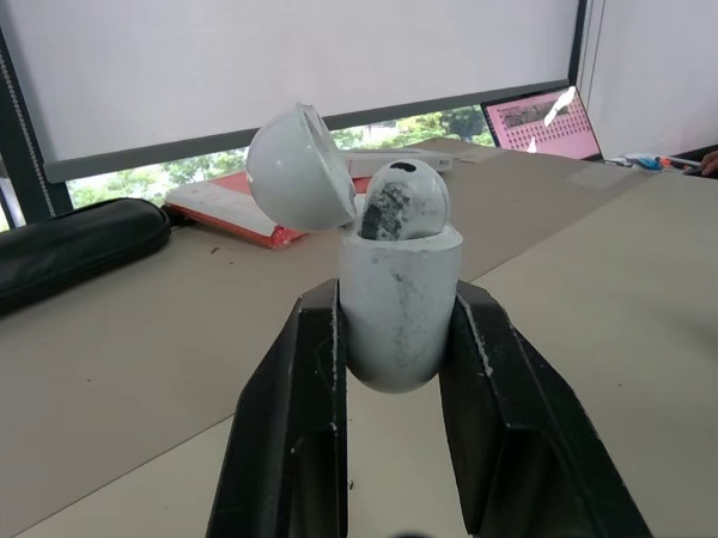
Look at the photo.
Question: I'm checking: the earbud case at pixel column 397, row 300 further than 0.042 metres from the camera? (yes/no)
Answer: yes

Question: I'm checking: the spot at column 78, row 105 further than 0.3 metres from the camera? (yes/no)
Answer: yes

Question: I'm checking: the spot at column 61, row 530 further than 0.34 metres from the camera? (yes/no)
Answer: no

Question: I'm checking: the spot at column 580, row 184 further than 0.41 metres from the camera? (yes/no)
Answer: yes

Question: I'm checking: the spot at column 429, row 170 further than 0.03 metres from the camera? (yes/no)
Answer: yes

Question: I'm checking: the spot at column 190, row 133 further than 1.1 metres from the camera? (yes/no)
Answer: no

